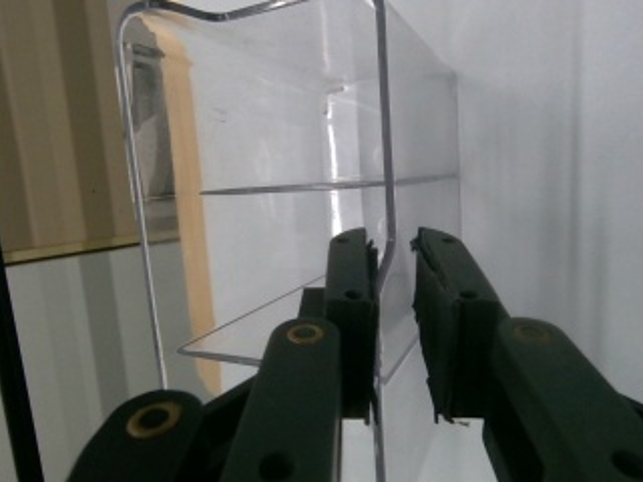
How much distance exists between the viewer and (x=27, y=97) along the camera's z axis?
1157 mm

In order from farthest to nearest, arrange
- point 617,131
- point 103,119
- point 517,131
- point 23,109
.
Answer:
point 103,119 > point 23,109 > point 517,131 > point 617,131

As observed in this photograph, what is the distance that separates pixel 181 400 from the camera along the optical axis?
6.2cm

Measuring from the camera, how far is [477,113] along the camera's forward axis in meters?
0.162

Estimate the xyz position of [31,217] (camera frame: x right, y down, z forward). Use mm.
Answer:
(-744, -59, 1158)

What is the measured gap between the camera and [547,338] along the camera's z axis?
0.068m

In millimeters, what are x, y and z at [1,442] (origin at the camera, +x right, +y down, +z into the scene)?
(-766, 484, 1083)

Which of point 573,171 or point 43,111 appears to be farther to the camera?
point 43,111

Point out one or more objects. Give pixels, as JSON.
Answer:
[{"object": "organizer", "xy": [322, 151]}]

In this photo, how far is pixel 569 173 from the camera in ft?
0.460

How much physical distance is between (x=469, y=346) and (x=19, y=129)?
1.365 metres

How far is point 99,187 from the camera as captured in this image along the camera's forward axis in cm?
127.4

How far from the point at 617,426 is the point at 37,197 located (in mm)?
1366

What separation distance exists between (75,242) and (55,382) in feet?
1.222

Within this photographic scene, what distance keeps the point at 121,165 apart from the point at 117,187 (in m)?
0.068

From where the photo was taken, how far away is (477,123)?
16.2cm

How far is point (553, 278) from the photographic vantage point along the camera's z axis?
149 millimetres

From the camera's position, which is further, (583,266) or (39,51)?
(39,51)
